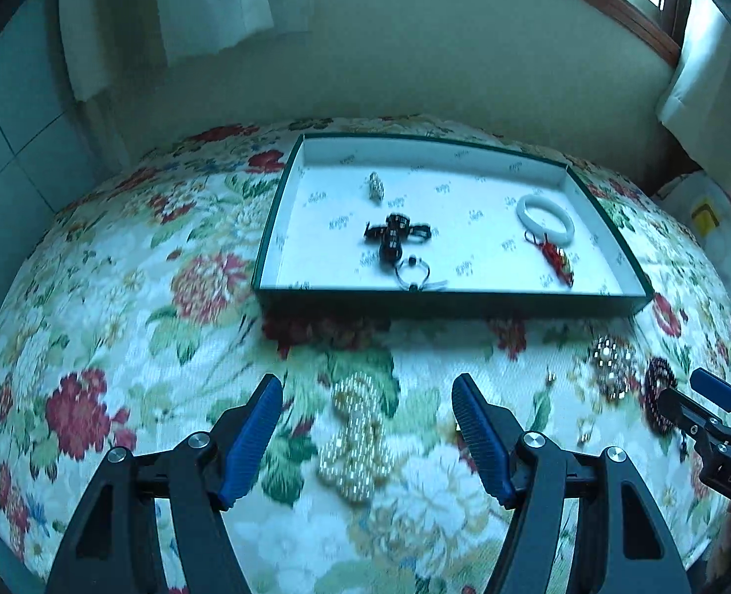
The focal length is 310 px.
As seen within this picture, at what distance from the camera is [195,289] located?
0.684ft

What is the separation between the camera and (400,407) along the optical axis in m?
0.17

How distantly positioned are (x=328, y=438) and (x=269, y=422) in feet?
0.22

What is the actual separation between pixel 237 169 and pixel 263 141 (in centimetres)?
8.6

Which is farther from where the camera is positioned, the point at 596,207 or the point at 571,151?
the point at 571,151

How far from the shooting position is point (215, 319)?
19.5 centimetres

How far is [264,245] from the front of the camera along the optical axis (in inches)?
7.54

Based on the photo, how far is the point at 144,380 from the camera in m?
0.16

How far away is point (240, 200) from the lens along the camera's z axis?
0.27m

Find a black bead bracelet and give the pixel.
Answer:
(395, 234)

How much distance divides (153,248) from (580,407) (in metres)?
0.38

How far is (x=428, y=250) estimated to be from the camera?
238 millimetres

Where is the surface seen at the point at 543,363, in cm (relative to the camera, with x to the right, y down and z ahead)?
(12.5, 4.6, 18.4)

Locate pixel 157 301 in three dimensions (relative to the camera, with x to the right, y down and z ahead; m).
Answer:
(-0.164, 0.003, 0.200)

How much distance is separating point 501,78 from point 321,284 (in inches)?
20.84

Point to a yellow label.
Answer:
(705, 216)

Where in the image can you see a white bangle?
(546, 219)

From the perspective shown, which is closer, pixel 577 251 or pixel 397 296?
pixel 397 296

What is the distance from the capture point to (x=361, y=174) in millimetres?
300

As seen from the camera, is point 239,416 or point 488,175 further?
point 488,175

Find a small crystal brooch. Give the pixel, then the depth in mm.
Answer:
(376,185), 274 mm

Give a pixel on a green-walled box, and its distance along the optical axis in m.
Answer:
(447,303), 0.182 m
